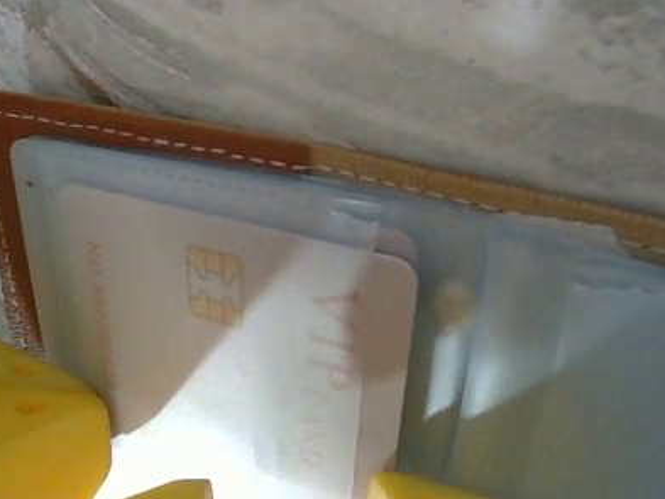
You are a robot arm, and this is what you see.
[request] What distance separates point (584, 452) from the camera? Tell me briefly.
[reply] That's 80mm.
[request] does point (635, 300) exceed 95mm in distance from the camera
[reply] no
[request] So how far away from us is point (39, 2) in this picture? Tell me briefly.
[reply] It's roughly 96mm from the lens.
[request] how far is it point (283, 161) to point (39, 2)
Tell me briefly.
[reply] Looks like 47mm.
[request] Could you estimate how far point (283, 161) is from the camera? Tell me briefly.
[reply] Its depth is about 85mm.
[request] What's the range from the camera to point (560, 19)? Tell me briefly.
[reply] Somewhere near 67mm.
